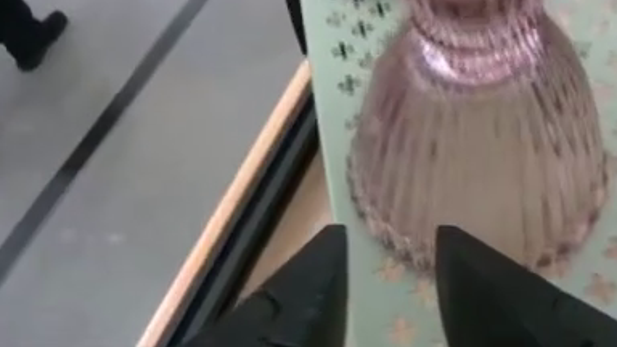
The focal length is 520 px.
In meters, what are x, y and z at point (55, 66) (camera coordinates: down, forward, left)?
(-0.366, 1.821, 0.861)

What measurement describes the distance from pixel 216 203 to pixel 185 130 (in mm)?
277

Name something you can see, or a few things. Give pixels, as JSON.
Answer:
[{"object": "pink glass holder", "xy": [478, 121]}]

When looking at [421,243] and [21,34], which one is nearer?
[421,243]

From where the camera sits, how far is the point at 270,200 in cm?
30.9

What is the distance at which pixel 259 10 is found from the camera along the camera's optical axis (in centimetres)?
169.1

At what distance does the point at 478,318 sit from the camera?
79 mm

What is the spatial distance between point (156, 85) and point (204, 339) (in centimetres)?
166.8

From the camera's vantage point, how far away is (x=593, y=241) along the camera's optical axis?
0.128 metres

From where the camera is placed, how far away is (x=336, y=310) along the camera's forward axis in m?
0.083

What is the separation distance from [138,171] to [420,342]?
1.446 meters

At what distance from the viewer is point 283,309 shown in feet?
0.228

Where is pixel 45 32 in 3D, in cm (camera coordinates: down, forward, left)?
(-51.0, 192.5, 94.7)

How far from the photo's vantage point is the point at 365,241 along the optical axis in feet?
0.473

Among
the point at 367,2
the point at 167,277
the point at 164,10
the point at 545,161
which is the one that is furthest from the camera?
the point at 164,10

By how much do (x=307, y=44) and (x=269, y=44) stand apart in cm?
146.3

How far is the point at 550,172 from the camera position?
116mm

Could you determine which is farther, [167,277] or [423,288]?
[167,277]
